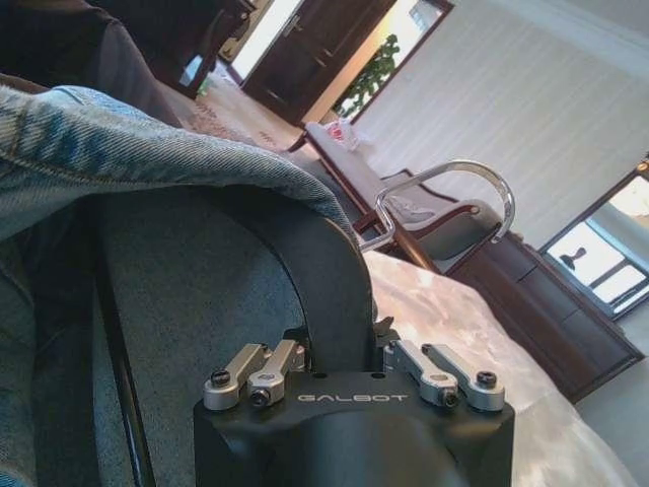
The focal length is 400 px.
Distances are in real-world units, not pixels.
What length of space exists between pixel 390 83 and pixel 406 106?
352 millimetres

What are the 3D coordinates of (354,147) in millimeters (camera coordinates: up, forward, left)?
(959, 3880, -339)

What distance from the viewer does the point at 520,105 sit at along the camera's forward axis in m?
3.394

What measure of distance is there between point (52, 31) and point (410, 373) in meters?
0.853

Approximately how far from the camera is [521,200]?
3194mm

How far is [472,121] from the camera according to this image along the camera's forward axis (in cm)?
362.7

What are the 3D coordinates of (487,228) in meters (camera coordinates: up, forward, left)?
(0.123, 2.880, -1.220)

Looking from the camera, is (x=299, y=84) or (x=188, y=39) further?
(x=299, y=84)

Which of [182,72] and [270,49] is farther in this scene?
[270,49]

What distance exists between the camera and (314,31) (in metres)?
4.391

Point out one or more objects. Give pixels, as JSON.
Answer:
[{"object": "clothes hanger", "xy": [325, 275]}]

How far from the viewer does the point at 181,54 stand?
2.999 metres

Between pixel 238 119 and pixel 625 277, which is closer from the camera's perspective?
pixel 625 277

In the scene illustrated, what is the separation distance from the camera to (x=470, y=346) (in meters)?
0.935

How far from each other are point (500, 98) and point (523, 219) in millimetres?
1139

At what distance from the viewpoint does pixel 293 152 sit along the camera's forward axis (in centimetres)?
399.5

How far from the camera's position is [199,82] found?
3.033 metres

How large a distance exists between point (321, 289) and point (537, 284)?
284.4 cm
